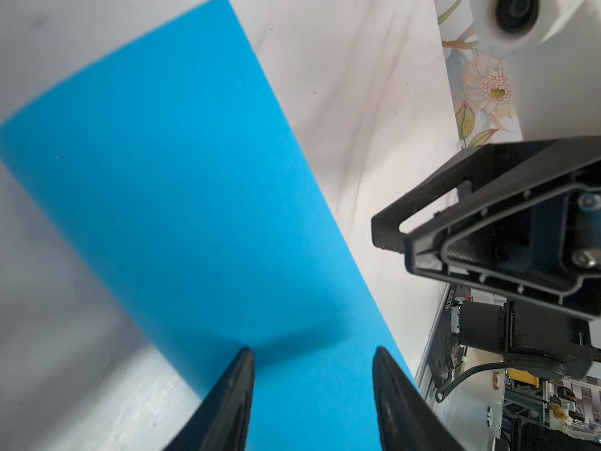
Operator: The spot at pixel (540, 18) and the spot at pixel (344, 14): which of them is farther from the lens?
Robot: The spot at pixel (344, 14).
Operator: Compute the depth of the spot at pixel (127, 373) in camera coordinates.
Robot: 10.8 cm.
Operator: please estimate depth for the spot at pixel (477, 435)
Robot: 48.7 cm.
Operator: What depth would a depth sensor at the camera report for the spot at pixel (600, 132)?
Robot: 9.7 cm.
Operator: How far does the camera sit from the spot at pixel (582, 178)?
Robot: 8.4 cm.
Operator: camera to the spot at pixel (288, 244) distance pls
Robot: 9.8 cm.
